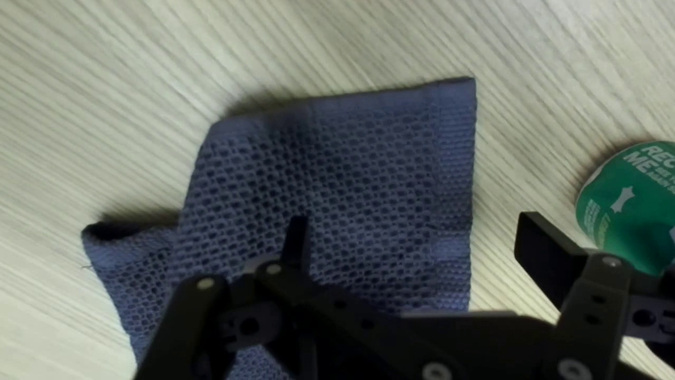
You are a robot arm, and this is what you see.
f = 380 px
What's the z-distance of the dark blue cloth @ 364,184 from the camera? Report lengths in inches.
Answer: 7.2 inches
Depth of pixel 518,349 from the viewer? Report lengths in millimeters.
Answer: 83 millimeters
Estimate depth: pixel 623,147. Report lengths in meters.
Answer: 0.179 meters
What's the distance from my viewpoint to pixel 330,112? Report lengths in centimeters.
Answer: 17.0 centimeters
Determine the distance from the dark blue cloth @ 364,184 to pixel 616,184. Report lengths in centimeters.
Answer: 10.9 centimeters
